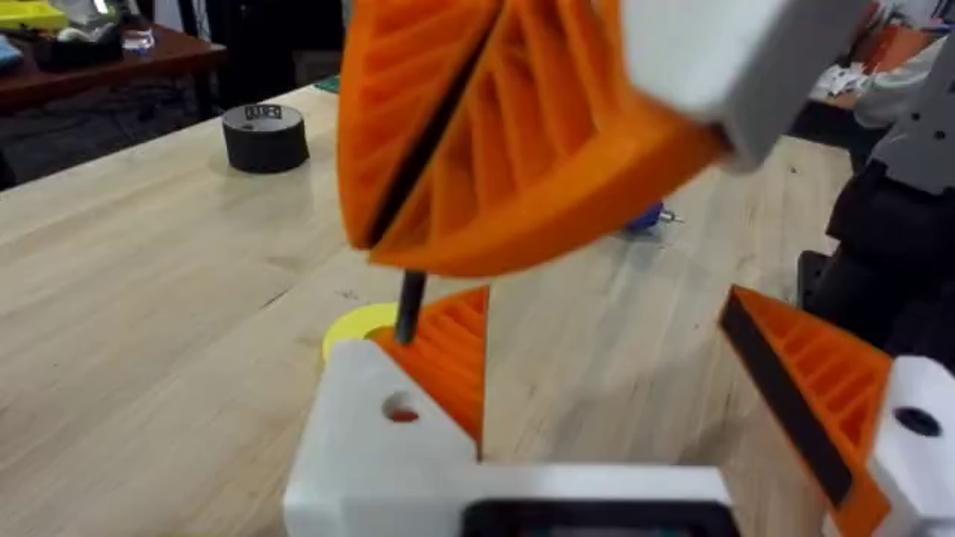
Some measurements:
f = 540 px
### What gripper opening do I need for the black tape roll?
About 8.0 cm across.

